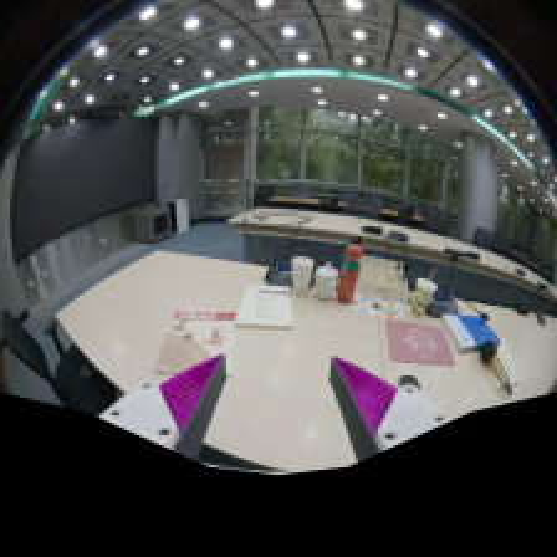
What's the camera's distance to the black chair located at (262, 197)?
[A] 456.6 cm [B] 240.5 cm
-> [A] 456.6 cm
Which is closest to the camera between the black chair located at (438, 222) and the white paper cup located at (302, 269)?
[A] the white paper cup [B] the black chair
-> [A] the white paper cup
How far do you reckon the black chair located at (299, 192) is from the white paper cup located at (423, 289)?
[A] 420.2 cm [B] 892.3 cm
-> [A] 420.2 cm
